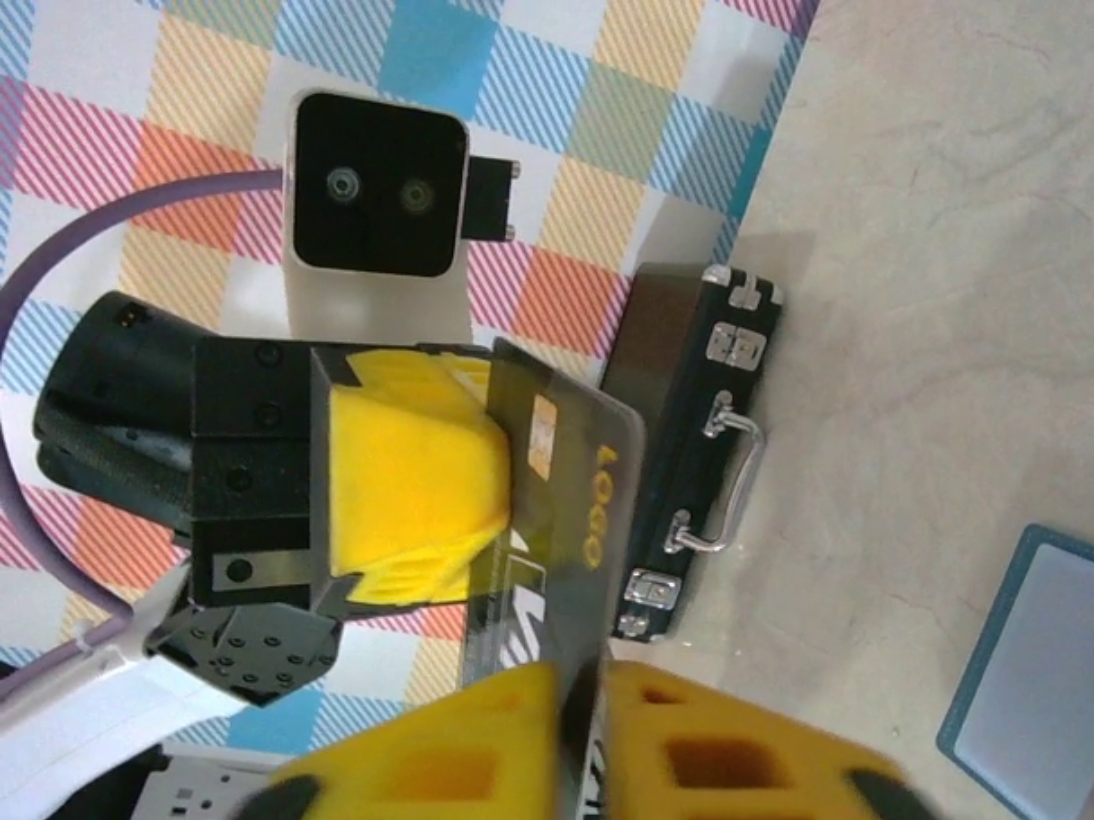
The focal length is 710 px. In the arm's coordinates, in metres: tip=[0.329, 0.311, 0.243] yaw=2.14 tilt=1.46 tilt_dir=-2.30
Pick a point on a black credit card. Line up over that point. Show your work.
Black credit card: pixel (546, 583)
Spot straight below the gripper: right of the image
Offset right in the image ≈ 0.003 m
Offset up in the image ≈ 0.014 m
Image right, in the arm's axes = (cos(yaw), sin(yaw)) = (cos(2.14), sin(2.14)) = (-0.539, 0.842)
Image up, in the arm's axes = (-sin(yaw), cos(yaw)) = (-0.842, -0.539)
Move = offset right · image right + offset up · image up = 0.003 · (-0.539, 0.842) + 0.014 · (-0.842, -0.539) = (-0.013, -0.005) m
Target = tip + move = (0.329, 0.311) + (-0.013, -0.005) = (0.316, 0.306) m
Distance to move = √((-0.013)² + (-0.005)²) = 0.014 m
Already lined up (within 0.02 m)? 0.014 < 0.02, so yes
